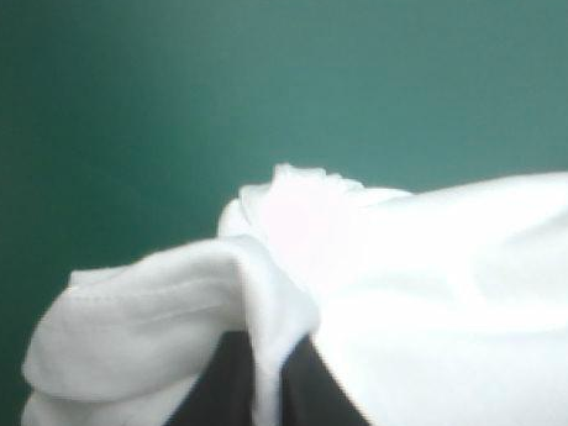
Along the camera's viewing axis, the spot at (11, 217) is 20.8 cm out.
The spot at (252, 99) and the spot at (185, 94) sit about 2.4 cm from each other.
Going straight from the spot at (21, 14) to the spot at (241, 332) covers 17.2 cm.
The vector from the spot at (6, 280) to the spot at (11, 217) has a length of 2.2 cm.
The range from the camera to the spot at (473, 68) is 22.1 cm.
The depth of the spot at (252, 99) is 21.8 cm.
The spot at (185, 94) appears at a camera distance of 21.8 cm.
